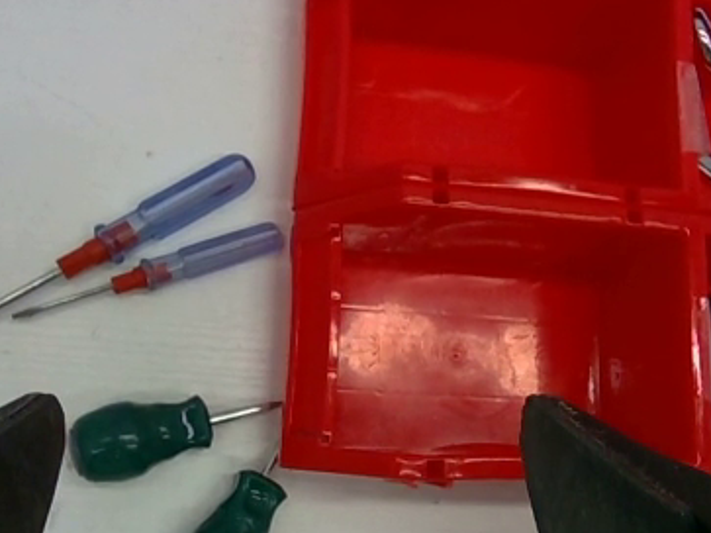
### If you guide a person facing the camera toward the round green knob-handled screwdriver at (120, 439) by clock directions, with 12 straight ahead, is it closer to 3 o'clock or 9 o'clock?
3 o'clock

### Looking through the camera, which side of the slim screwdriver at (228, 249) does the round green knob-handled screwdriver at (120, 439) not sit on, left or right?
right

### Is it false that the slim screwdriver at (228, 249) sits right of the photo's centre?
yes

